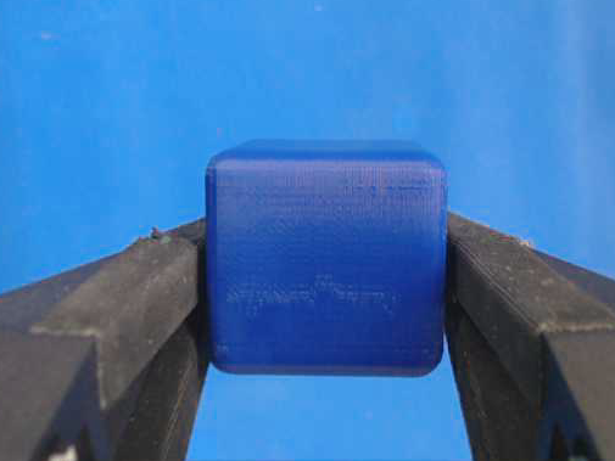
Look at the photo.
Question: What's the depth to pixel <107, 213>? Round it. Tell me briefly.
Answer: From the lens, pixel <107, 213> is about 39 cm away.

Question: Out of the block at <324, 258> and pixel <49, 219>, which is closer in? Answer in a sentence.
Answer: Looking at the block at <324, 258> and pixel <49, 219>, what sits nearer the lens is the block at <324, 258>.

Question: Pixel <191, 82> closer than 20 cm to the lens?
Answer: Nope

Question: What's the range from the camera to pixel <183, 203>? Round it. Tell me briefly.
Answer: Pixel <183, 203> has a depth from the camera of 38 cm.

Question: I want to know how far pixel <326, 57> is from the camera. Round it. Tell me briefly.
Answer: Pixel <326, 57> appears at a camera distance of 38 cm.

